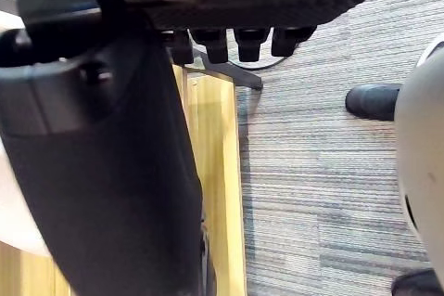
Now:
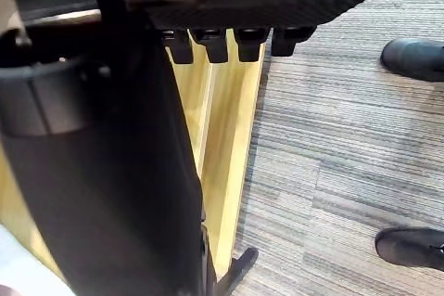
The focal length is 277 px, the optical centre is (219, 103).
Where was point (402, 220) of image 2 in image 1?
[412, 264]
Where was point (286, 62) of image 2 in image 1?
[262, 122]
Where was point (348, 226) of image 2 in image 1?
[361, 281]
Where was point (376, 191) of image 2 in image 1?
[379, 238]
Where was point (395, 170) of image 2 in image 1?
[390, 212]
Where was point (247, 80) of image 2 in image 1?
[227, 150]
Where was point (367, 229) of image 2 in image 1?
[381, 281]
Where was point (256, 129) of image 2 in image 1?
[247, 192]
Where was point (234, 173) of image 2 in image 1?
[234, 247]
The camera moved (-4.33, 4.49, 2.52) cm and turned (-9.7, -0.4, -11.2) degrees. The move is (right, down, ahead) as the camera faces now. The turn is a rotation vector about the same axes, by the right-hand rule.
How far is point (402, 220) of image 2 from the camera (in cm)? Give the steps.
Same point in image 1: (412, 264)
Lens distortion: small
Corrected for the turn = (412, 264) rotated by (9.7, 0.4, 11.2) degrees = (370, 238)
Disparity in x = 370 − 402 = -32 px
Pixels from centre = 370 − 219 = 151 px
Depth = (focal length × move right − pixels from centre × move ahead) / disparity = (277 × (-4.33) − 151 × 2.52) / (-32) = (-1199.41 − 380.52) / (-32) = -1579.93 / (-32) = 49.4 cm
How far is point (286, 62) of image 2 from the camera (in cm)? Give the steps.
Same point in image 1: (262, 122)
Lens distortion: small
Corrected for the turn = (262, 122) rotated by (9.7, 0.4, 11.2) degrees = (264, 83)
Disparity in x = 264 − 286 = -22 px
Pixels from centre = 264 − 219 = 45 px
Depth = (focal length × move right − pixels from centre × move ahead) / disparity = (277 × (-4.33) − 45 × 2.52) / (-22) = (-1199.41 − 113.4) / (-22) = -1312.81 / (-22) = 59.7 cm
